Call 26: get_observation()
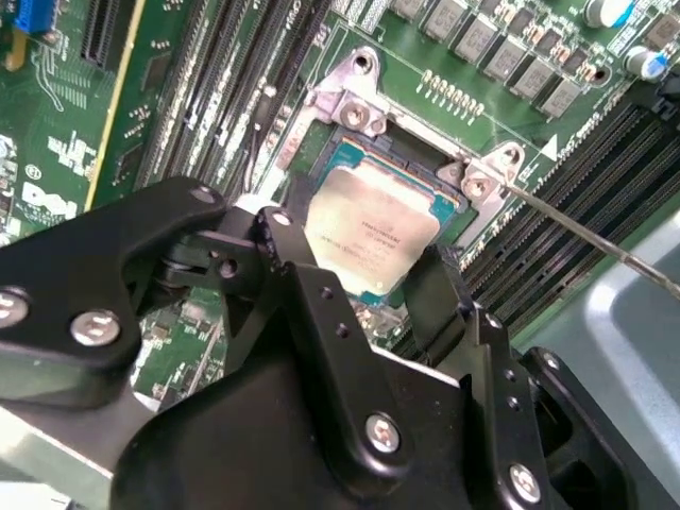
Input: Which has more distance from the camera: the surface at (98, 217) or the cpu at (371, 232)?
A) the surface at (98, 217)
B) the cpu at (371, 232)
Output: B
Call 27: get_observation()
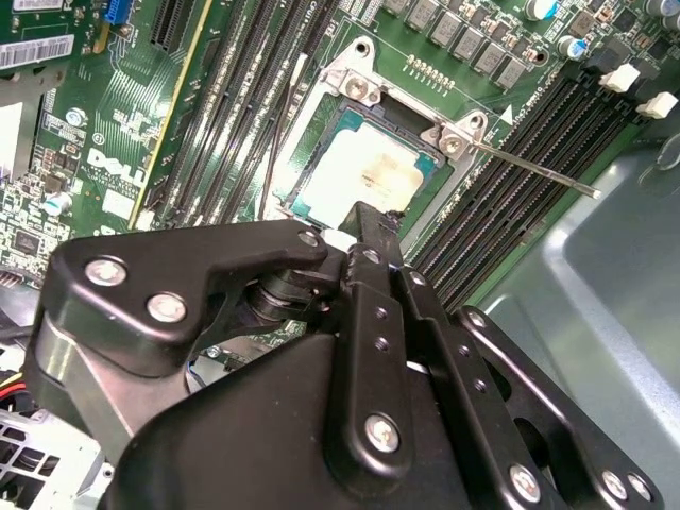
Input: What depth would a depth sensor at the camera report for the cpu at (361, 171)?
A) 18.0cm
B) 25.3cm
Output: A
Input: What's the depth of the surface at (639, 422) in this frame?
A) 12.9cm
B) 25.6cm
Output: A
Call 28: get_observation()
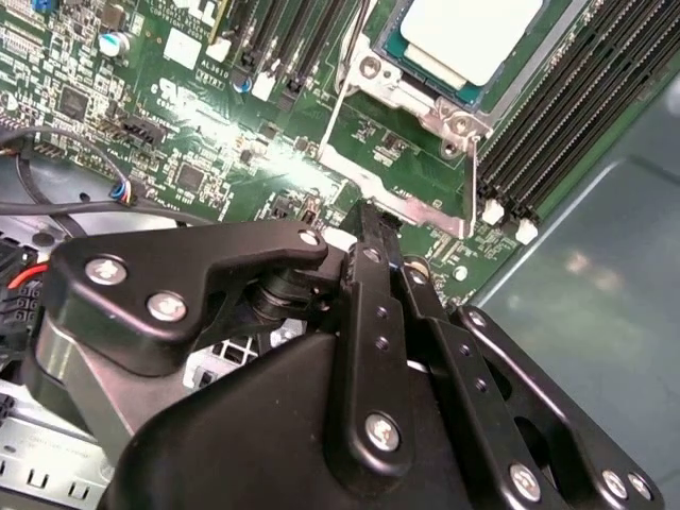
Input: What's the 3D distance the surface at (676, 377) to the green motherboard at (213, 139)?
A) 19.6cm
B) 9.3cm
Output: A
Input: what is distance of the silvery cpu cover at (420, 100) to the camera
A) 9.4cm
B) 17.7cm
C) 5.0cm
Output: B
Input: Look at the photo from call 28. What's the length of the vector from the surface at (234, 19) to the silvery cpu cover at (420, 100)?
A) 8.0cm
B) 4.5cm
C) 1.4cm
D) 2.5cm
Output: A
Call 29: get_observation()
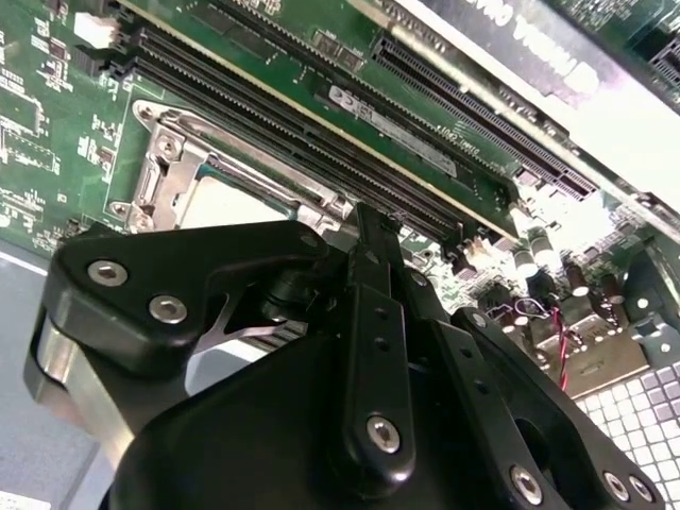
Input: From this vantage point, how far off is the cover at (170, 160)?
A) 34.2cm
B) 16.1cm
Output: B
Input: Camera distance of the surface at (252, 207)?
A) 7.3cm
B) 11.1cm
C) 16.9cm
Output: C
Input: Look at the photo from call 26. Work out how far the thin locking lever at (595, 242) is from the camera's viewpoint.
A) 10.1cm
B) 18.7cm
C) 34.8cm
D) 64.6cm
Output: A
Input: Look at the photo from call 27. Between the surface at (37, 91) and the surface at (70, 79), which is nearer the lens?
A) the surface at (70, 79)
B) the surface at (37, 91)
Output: B
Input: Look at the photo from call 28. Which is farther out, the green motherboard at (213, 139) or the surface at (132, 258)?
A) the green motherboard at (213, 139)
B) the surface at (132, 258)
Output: A
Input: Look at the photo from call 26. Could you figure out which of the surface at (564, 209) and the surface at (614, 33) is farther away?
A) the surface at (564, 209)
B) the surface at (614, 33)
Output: A
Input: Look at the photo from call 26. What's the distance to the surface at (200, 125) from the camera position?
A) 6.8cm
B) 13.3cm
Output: B
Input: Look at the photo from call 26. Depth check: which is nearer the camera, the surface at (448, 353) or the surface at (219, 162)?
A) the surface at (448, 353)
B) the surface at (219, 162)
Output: A
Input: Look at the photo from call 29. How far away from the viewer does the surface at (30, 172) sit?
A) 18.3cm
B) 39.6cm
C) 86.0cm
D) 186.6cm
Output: A
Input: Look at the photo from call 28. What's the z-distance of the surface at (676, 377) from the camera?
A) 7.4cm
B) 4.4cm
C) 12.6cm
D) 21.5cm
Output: C
